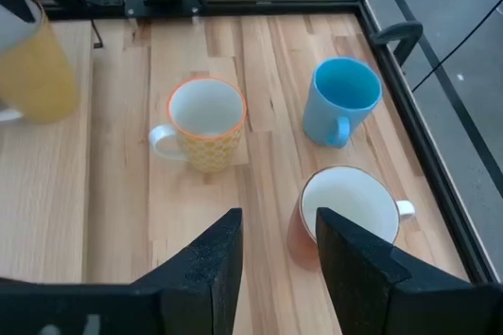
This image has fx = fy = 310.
how far from the pale mug at (343, 189) are the gripper tips right now
Tell me briefly.
=> Approximately 19.8 centimeters.
Compute the distance between the fingertips and the yellow-patterned mug at (206, 102). Tell me briefly.
=> My estimate: 28.7 centimeters.
